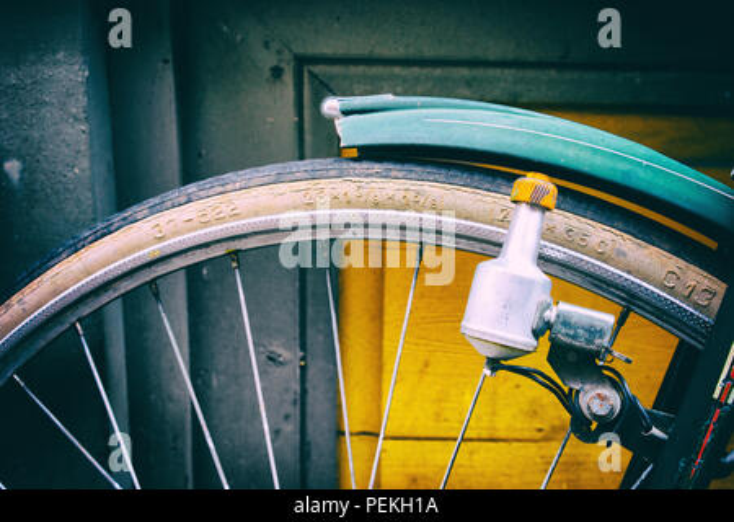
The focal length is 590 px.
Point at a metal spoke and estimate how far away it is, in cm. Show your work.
Position in the image: (395, 369)
Edge pixels: (369, 486), (421, 245)
Size in pixels = √((421 - 369)² + (486 - 245)²) = 247 px
Actual size ≈ 17.4 cm
Depth = focal length · actual size / size in pixels = 590 · 17.4 / 247 = 41.6 cm
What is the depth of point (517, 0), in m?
0.577
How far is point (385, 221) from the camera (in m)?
0.378
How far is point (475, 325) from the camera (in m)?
0.320
